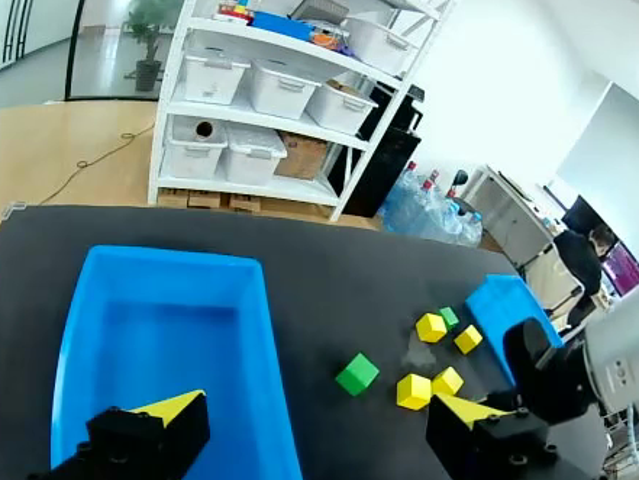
checking depth order, pixel x=535, y=241 or pixel x=454, y=48 nearer the camera? Tell me briefly. -> Of pixel x=535, y=241 and pixel x=454, y=48, the camera is closer to pixel x=454, y=48.
what depth is pixel x=542, y=293 at
Tell me briefly. -> From where the picture was taken, pixel x=542, y=293 is about 1.48 m away.
Need depth of pixel x=494, y=73 from the camera. Tell me briefly. -> From the viewpoint of this photo, pixel x=494, y=73 is 1.90 m away.
Tell me: pixel x=152, y=58 or pixel x=381, y=432, which is nearer the camera? Tell me briefly. -> The nearer to the camera, of pixel x=152, y=58 and pixel x=381, y=432, is pixel x=381, y=432.
